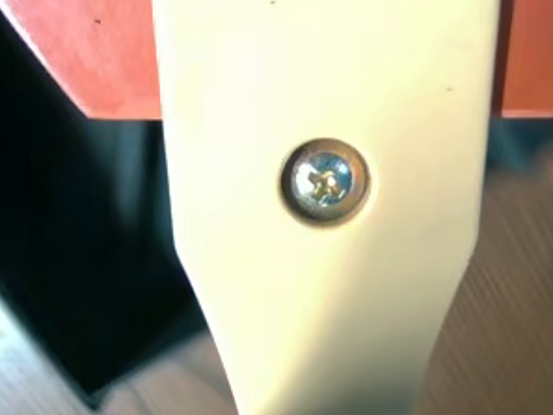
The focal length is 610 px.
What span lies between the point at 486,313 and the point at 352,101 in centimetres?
26.5

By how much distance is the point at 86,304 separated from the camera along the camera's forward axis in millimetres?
270

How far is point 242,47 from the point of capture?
5.8 centimetres

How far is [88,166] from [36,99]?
37mm

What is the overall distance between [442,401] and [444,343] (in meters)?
0.03

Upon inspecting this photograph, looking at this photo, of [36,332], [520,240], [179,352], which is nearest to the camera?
[36,332]

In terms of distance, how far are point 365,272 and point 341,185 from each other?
10mm

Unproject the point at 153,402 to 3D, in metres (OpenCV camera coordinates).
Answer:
(-0.065, 0.105, 0.322)

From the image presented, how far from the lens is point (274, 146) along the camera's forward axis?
0.06 metres

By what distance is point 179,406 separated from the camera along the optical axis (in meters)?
0.32

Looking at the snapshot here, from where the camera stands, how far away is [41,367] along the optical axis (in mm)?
322

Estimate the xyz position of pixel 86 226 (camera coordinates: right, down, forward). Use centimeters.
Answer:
(-9.1, 0.9, 29.9)

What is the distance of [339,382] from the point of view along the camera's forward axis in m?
0.07

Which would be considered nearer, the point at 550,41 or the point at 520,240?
the point at 550,41

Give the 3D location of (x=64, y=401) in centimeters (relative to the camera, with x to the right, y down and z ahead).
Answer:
(-11.3, 10.4, 32.6)

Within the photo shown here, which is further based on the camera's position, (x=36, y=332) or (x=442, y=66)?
(x=36, y=332)

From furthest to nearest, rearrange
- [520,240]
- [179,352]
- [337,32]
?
[179,352]
[520,240]
[337,32]

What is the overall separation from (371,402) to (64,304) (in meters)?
0.21

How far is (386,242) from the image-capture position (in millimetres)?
63

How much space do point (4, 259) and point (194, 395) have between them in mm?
126

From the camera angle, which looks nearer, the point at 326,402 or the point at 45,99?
the point at 326,402

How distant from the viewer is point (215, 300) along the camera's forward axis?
68 mm

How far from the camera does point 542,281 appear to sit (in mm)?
290
